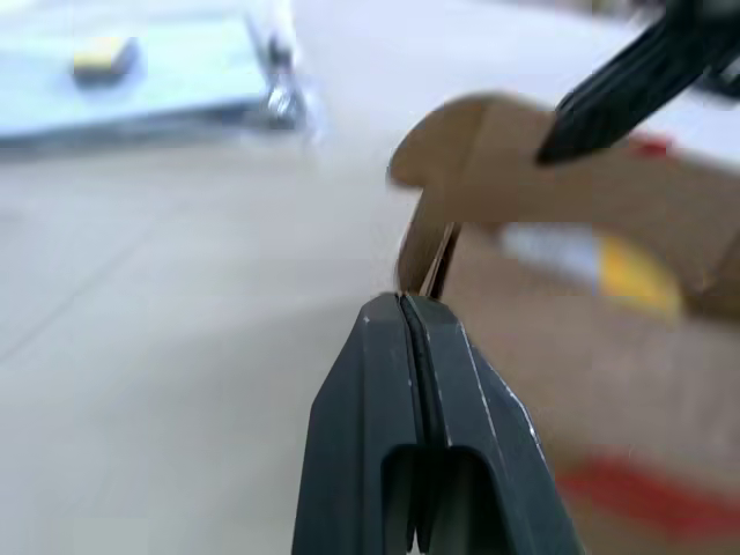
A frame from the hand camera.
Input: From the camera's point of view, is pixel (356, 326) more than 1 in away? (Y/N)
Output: Y
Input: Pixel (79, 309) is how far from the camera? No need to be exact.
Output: It's roughly 10 in from the lens.
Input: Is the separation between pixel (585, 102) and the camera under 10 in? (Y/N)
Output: Y
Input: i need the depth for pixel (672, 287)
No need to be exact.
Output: About 8 in.
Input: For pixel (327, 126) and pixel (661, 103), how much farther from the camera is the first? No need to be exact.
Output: It's 7 in farther away.
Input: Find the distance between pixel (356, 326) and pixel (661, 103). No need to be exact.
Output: Around 7 in.
